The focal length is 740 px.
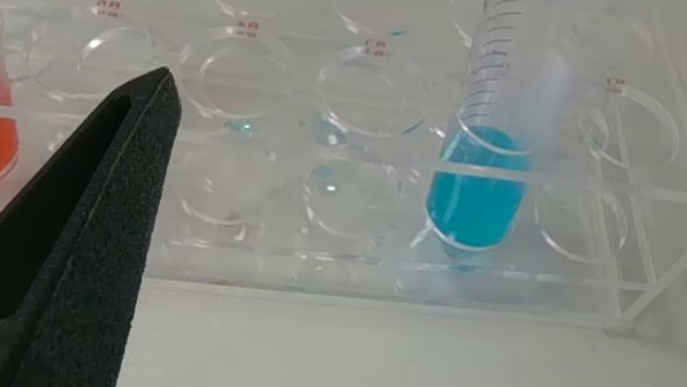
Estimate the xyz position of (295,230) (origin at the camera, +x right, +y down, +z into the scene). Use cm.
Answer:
(-1.5, 1.2, 26.0)

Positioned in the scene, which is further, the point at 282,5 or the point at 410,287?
the point at 282,5

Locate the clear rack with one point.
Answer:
(647, 258)

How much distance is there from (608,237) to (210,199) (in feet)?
0.480

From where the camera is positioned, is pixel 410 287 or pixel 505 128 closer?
pixel 505 128

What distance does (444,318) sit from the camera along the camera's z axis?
254 millimetres

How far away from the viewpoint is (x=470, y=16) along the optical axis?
0.328 meters

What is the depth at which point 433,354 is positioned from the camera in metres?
0.247

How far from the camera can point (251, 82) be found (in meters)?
0.289

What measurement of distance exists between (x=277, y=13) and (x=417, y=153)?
88 millimetres

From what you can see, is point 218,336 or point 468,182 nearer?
point 468,182

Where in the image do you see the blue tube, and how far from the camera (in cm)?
(495, 139), 21.0 cm

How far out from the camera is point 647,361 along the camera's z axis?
0.254 m

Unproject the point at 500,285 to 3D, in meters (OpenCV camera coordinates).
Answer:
(0.055, 0.032, 0.260)

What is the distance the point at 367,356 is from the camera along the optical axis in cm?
24.4

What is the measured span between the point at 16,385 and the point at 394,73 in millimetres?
247

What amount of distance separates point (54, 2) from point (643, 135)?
0.248m

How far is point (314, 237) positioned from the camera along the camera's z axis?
259 millimetres

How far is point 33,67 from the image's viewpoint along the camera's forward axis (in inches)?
11.03
